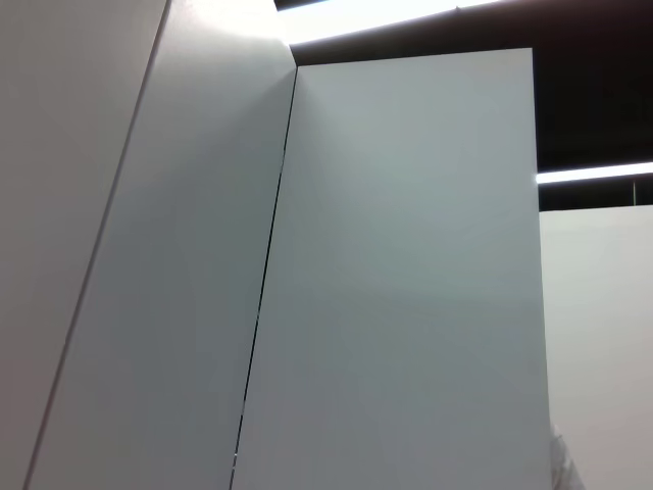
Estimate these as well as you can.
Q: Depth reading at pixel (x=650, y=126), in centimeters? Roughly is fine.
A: About 318 centimetres
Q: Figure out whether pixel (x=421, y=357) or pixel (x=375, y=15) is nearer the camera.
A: Pixel (x=421, y=357)
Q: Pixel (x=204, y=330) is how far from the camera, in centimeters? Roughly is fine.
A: About 74 centimetres
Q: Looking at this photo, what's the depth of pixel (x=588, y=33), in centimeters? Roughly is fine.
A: About 269 centimetres
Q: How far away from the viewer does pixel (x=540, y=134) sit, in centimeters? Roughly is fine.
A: About 342 centimetres
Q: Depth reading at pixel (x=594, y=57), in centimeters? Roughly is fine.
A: About 282 centimetres
